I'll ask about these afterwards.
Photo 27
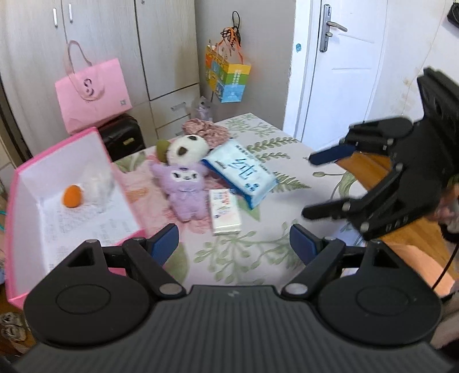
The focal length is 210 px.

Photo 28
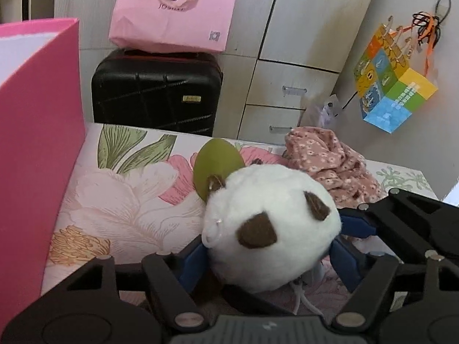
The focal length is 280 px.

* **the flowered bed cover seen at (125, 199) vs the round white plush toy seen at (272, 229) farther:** The flowered bed cover
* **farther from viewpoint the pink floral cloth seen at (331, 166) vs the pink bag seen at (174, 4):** The pink bag
